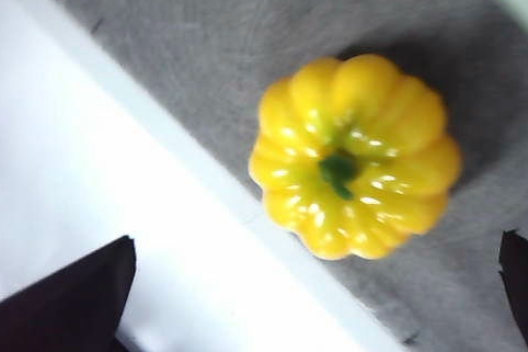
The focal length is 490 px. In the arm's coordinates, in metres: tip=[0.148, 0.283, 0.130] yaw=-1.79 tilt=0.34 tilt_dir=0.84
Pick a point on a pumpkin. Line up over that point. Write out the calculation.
Pumpkin: pixel (355, 158)
Spot straight below the gripper: (365, 182)
Offset right in the picture ~ -0.004 m
Offset up in the picture ~ 0.009 m
Picture right, in the arm's axes = (cos(yaw), sin(yaw)) = (cos(-1.79), sin(-1.79)) = (-0.217, -0.976)
Picture up, in the arm's axes = (-sin(yaw), cos(yaw)) = (0.976, -0.217)
Move = offset right * picture right + offset up * picture up = -0.004 * (-0.217, -0.976) + 0.009 * (0.976, -0.217) = (0.010, 0.002) m
Target = tip + move = (0.148, 0.283) + (0.010, 0.002) = (0.158, 0.285) m
Distance to move = sqrt(0.010**2 + 0.002**2) = 0.010 m
Lined up to begin with (within 0.02 m)? 0.010 < 0.02, so yes
